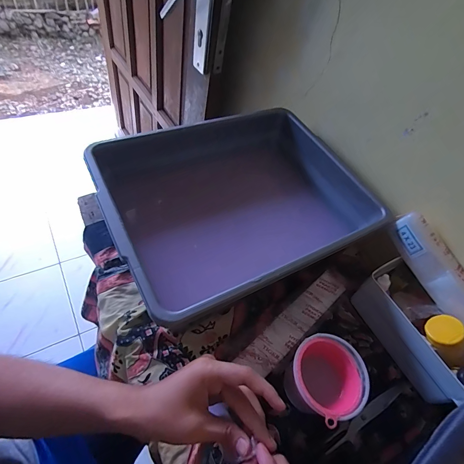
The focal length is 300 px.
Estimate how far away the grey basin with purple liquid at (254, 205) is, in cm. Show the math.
Opposite edges: (148, 314), (382, 202)
Real size ≈ 41.1 cm
Size in pixels = √((382 − 148)² + (314 − 202)²) = 259 px
Depth = focal length × real size / size in pixels = 300 × 41.1 / 259 = 47.6 cm
